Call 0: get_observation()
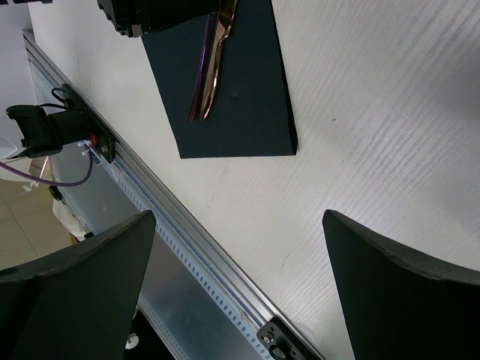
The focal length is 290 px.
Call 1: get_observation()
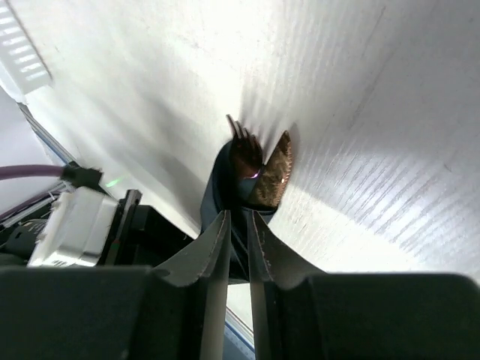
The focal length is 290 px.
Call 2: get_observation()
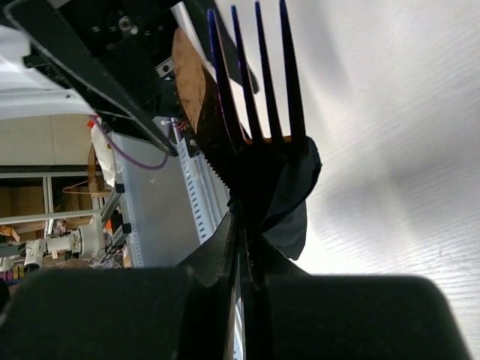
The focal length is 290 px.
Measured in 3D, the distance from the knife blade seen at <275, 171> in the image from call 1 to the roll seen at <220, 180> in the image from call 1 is 39 millimeters.
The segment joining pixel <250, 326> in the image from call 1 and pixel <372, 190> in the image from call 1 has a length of 321 millimeters.
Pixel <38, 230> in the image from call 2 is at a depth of 2587 millimeters.
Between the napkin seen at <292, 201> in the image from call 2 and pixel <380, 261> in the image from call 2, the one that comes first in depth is the napkin seen at <292, 201> in the image from call 2.
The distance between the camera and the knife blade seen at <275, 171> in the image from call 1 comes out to 168 millimeters.
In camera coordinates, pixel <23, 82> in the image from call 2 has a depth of 356 millimeters.
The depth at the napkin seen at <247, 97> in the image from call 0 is 291 millimeters.
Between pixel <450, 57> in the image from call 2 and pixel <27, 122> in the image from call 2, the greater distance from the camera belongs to pixel <27, 122> in the image from call 2.
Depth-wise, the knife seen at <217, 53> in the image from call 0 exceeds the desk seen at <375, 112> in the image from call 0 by 76 millimeters.
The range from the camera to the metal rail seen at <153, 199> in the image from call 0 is 521 millimeters.
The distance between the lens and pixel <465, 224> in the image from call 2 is 208 millimeters.
